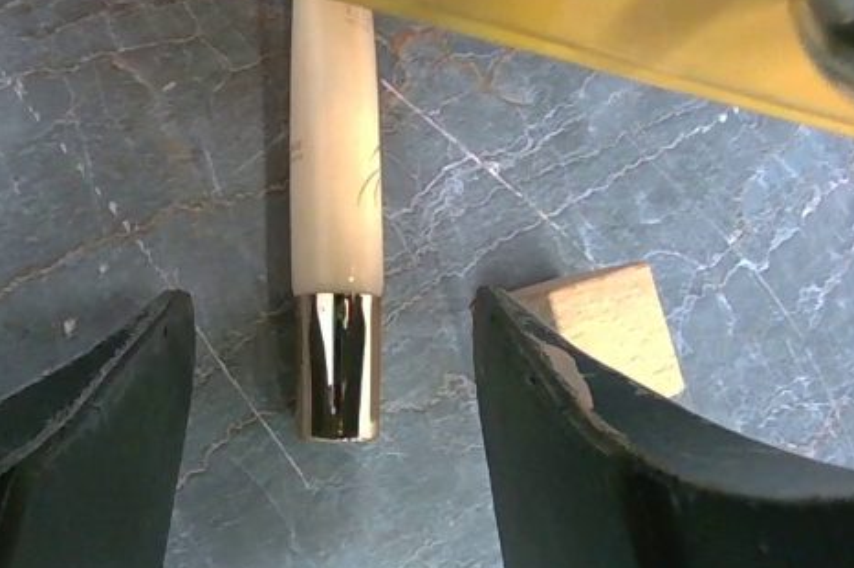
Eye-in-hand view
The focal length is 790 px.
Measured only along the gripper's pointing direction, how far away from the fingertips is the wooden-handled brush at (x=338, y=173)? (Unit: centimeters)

Close to 2.6 cm.

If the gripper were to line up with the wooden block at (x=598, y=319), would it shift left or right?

Looks like right.

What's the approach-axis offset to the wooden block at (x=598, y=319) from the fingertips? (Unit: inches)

0.3 in in the pointing direction.

